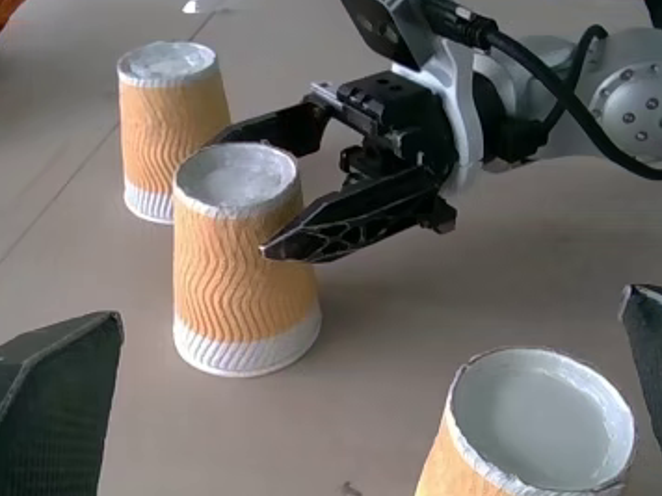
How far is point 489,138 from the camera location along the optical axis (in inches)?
13.00

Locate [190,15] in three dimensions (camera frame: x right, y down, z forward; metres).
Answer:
(-0.127, -0.210, 0.668)

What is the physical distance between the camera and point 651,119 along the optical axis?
0.339m

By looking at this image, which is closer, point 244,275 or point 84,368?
point 84,368

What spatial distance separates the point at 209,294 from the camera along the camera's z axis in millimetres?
308

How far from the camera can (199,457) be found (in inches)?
11.21

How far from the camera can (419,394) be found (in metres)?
0.315

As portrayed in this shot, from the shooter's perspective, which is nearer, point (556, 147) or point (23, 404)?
point (23, 404)

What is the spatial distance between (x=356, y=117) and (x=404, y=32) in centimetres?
4.5

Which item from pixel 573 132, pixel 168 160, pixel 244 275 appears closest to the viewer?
pixel 244 275

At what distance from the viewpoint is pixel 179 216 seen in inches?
11.93

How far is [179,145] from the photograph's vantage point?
1.298 ft

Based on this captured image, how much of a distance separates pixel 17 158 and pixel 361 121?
0.855 ft

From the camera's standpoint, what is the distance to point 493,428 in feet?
0.667

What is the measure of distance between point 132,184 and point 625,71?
10.34 inches

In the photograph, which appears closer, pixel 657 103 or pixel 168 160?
pixel 657 103

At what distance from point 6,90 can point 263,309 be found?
1.143 ft

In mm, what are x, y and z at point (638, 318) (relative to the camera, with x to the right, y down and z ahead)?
(42, 10, 101)

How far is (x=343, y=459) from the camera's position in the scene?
11.32 inches

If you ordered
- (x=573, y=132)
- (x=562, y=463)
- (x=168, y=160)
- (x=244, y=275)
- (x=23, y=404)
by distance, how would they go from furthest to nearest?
(x=168, y=160) → (x=573, y=132) → (x=244, y=275) → (x=562, y=463) → (x=23, y=404)

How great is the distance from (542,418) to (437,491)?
38 mm

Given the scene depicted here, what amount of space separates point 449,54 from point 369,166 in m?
0.057

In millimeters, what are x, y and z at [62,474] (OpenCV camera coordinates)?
(-29, 25, 77)
